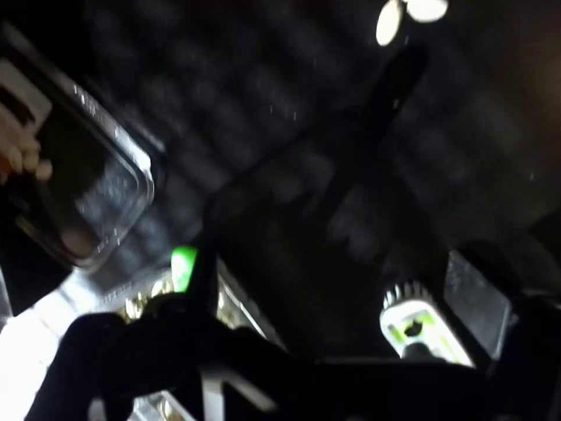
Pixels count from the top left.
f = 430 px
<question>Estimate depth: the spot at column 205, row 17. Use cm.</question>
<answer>28.1</answer>
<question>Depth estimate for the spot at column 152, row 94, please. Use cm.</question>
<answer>30.6</answer>
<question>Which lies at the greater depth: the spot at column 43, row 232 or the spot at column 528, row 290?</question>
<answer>spot at column 43, row 232</answer>
